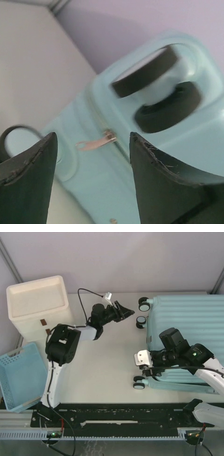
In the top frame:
Euclidean distance, fingertips → the black double wheel at [169, 105]? Roughly is fine. Answer in a sentence. The distance separating the black double wheel at [169, 105] from the fingertips is 60 millimeters.
